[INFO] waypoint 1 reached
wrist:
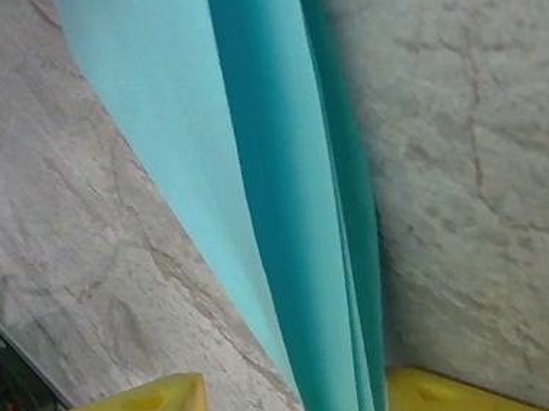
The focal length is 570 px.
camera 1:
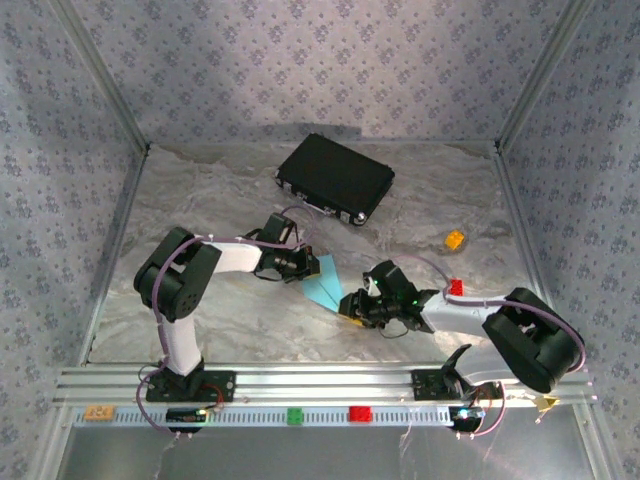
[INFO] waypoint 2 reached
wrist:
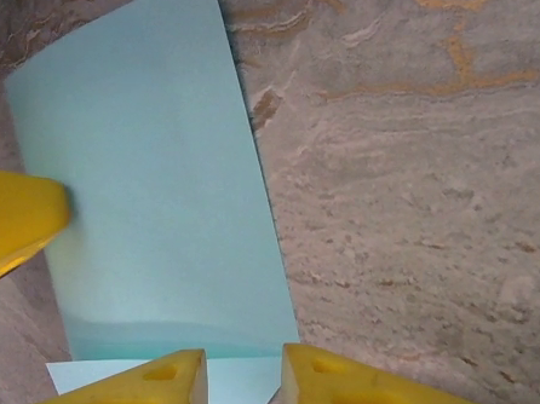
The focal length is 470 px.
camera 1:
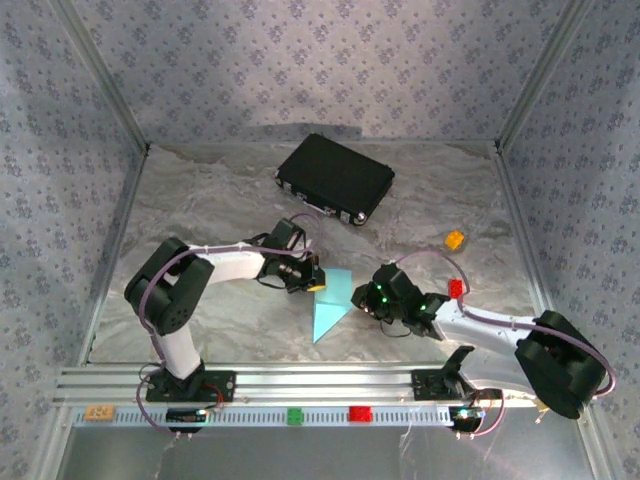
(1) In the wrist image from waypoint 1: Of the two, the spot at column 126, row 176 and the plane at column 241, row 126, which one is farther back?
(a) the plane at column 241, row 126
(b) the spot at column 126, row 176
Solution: (b) the spot at column 126, row 176
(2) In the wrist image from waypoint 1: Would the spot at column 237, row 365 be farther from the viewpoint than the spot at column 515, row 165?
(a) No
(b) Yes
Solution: (b) Yes
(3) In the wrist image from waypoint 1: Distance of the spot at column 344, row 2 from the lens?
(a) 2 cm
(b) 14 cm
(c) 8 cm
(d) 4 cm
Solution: (c) 8 cm
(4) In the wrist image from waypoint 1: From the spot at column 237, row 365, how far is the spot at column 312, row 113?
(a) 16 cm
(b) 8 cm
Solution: (b) 8 cm
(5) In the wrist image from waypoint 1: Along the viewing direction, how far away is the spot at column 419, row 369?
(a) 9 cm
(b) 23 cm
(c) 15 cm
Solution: (a) 9 cm
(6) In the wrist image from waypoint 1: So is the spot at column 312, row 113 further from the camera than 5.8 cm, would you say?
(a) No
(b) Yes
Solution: (b) Yes
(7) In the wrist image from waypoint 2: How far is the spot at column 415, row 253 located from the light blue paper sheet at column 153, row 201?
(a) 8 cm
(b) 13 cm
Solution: (a) 8 cm
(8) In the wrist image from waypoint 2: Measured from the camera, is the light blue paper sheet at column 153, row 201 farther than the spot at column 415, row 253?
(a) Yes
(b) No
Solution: (a) Yes
